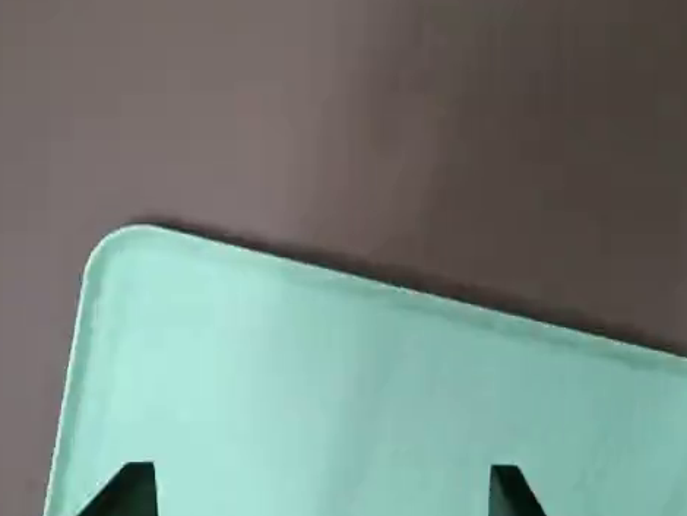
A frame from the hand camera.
Query: Camera distance of the point at [123, 211]?
Result: About 0.313 meters.
Query: In this picture, how far from the camera is the point at [205, 502]?
Result: About 0.326 meters.
Query: What distance separates the point at [421, 236] from the point at [123, 211]?
Result: About 0.163 meters.
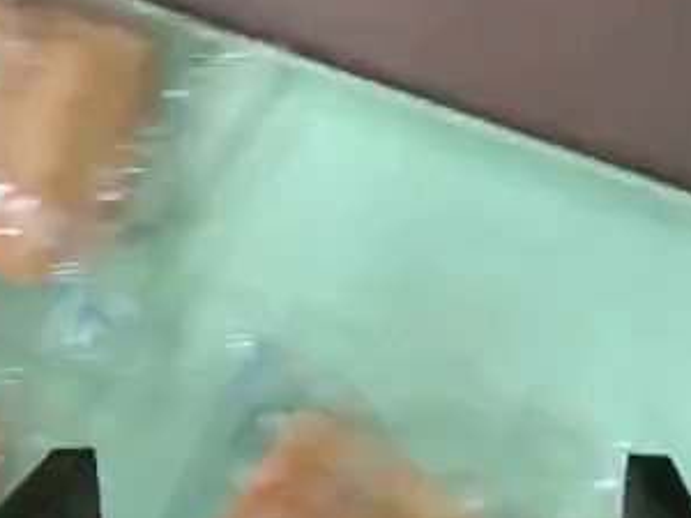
Query: Camera distance of the point at [210, 123]?
Result: About 0.282 meters.
Query: In this picture, how far from the camera is the point at [475, 272]?
Result: About 0.281 meters.
Query: What distance separates the point at [12, 51] from the point at [93, 440]?
Result: About 0.130 meters.
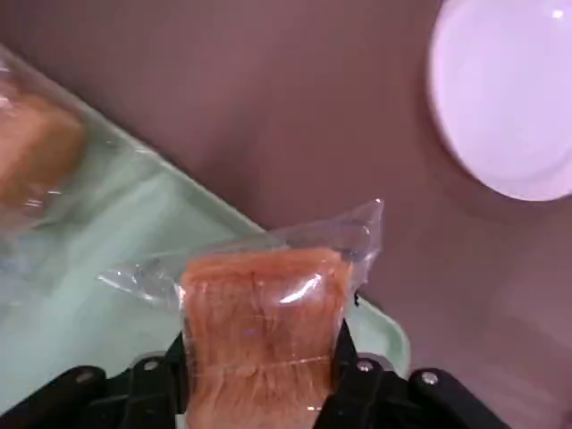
Query: Camera distance of the point at [174, 138]?
Result: About 0.211 meters.
Query: In this picture, how far from the camera is the point at [203, 75]?
Result: About 0.212 meters.
Query: What distance separates the point at [122, 330] from the point at [496, 194]?
Result: About 0.284 meters.
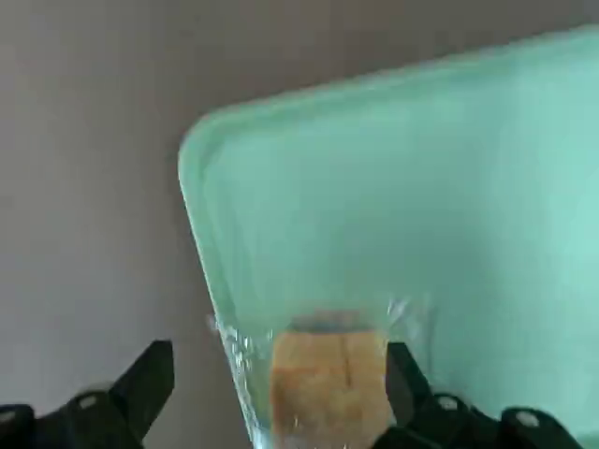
Query: Camera distance of the point at [471, 420]?
Result: About 0.091 meters.
Query: In this picture, how far from the camera is the point at [434, 272]?
Result: About 0.229 meters.
Query: What distance separates the point at [196, 394] from the point at [182, 427]?
Result: About 0.029 meters.
